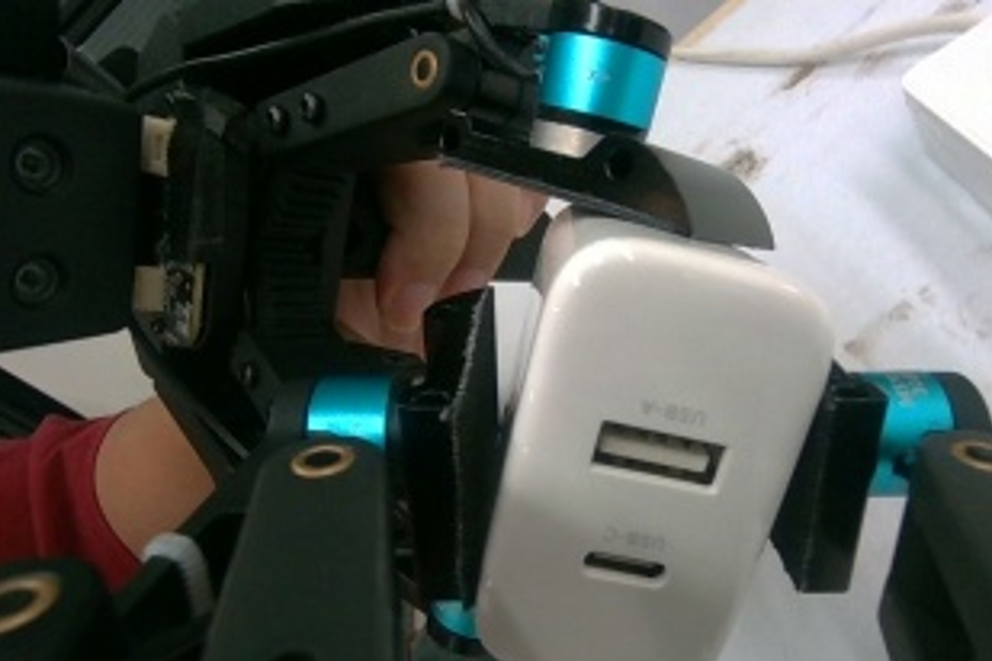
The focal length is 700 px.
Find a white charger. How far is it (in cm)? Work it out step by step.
Location: (669, 393)
Edges: (513, 432), (781, 495)
Size in the image = √((781 - 513)² + (495 - 432)²) = 275 px
Real size ≈ 3.4 cm
Distance = focal length · real size / size in the image = 700 · 3.4 / 275 = 8.7 cm
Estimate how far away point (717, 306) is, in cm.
8.5
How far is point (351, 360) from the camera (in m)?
0.14
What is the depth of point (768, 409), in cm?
8.7
